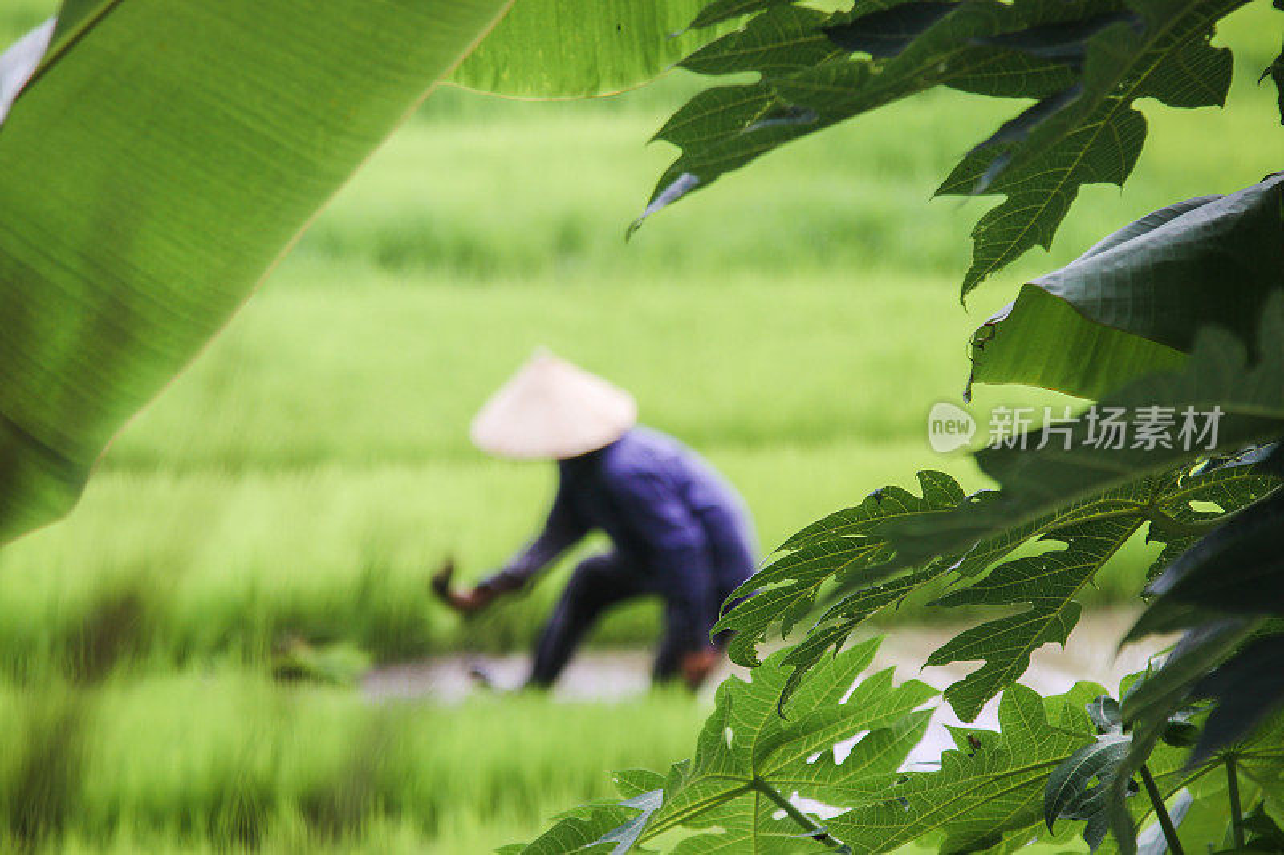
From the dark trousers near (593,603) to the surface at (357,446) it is 1.36 metres.
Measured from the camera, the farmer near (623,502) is 4.15 metres away.
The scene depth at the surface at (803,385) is 5.64 metres.
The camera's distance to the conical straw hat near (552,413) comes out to 4.14 metres.
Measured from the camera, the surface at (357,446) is 5.39 metres away.
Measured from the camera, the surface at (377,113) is 2.08 metres away.
